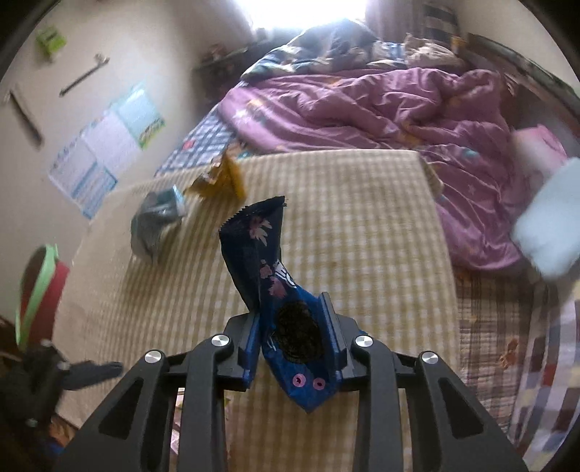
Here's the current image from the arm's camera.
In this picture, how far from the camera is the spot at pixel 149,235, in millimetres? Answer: ~196 mm.
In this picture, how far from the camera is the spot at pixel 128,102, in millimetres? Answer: ~1224 mm.
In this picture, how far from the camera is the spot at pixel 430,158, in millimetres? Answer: ~575 mm.
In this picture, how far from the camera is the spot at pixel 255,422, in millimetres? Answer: ~114 mm.
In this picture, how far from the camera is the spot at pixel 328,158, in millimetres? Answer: ~226 mm.
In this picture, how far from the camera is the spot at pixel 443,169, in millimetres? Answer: ~536 mm.
